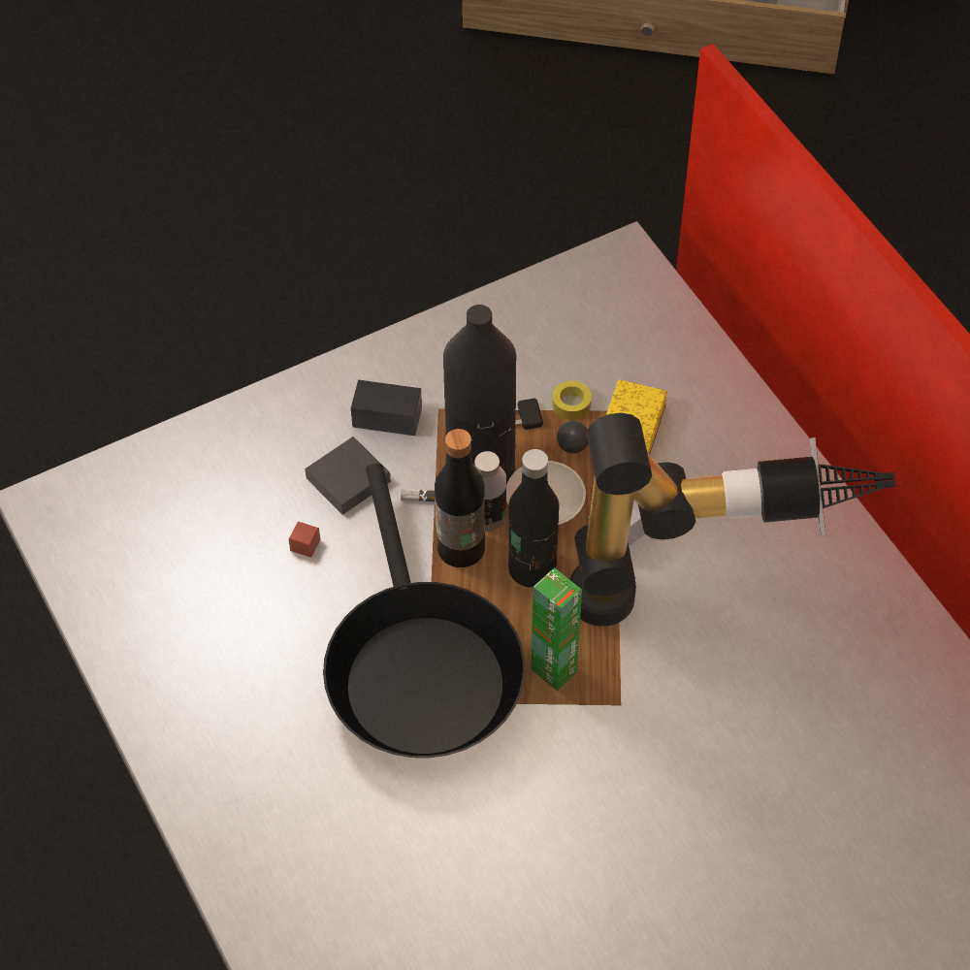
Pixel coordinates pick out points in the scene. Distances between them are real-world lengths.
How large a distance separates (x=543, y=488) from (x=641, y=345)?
43.5cm

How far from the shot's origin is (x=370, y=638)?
248.2 cm

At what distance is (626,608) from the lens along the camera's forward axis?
247.9 cm

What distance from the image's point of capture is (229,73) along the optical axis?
13.784 ft

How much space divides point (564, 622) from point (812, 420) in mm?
675

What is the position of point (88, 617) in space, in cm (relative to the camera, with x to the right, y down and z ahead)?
(-48.8, 16.3, 250.8)

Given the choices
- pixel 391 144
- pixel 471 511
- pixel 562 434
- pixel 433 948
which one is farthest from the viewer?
pixel 391 144

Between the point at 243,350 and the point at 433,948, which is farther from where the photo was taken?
the point at 243,350

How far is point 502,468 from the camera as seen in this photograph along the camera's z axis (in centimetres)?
257.3

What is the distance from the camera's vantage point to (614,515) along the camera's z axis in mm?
2325

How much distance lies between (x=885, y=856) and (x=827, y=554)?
0.41 meters

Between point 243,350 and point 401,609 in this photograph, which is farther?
point 243,350

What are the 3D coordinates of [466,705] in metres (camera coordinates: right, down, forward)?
(-0.023, 0.263, 2.430)

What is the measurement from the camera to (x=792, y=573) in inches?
99.95

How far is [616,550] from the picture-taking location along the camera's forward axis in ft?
7.83

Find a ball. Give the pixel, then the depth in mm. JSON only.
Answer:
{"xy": [572, 436], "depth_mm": 2613}

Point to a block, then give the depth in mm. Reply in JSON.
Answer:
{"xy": [386, 407], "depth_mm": 2636}

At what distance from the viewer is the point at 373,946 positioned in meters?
2.26

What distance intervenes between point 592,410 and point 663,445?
0.11m
